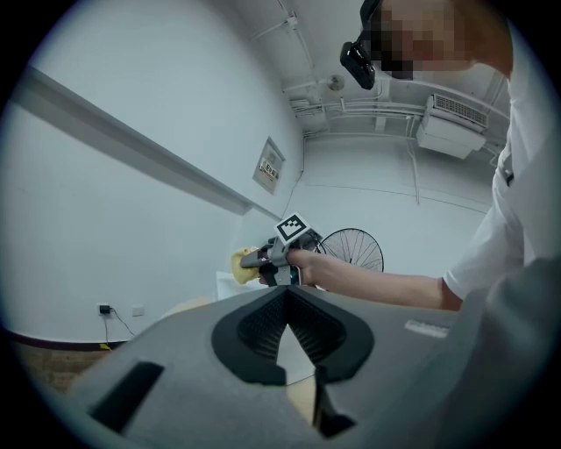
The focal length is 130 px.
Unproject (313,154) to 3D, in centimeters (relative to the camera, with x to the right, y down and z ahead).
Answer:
(51.2, -116.1, 204.1)

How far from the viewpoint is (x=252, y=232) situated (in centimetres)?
146.9

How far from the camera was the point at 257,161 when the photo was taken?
4.098 ft

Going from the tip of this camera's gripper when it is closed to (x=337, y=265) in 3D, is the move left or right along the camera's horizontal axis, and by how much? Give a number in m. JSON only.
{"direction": "right", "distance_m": 0.099}

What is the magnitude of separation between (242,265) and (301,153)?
2.198 metres

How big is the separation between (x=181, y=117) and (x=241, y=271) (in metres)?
0.976

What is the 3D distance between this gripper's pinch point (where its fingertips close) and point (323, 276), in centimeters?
16.0

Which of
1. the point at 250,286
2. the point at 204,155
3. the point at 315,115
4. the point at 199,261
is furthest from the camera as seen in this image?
the point at 315,115

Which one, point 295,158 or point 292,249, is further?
point 295,158

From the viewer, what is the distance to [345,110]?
4.611ft

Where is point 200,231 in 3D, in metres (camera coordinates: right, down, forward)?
(-0.704, 0.068, 1.023)

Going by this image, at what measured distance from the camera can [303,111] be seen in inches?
63.61

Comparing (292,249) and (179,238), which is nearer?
(292,249)

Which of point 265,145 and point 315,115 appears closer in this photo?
point 265,145

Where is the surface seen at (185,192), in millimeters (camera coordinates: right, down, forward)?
(-737, -239, 857)

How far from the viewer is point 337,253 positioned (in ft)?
3.803

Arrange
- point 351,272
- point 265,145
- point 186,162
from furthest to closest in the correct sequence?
point 265,145 > point 186,162 > point 351,272

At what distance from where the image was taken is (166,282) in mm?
783

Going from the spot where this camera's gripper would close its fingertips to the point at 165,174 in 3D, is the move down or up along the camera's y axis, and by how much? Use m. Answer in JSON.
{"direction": "up", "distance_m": 0.394}

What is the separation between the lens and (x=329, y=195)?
1798 millimetres

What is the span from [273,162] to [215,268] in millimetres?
1362

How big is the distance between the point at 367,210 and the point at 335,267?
1653 millimetres

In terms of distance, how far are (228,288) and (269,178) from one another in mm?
1382

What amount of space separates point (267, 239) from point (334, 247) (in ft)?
2.850

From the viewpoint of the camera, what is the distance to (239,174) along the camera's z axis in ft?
3.607

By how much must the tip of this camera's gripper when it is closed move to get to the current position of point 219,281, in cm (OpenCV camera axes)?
(-20.4, 12.4, 26.0)

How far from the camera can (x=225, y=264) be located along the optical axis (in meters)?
1.321
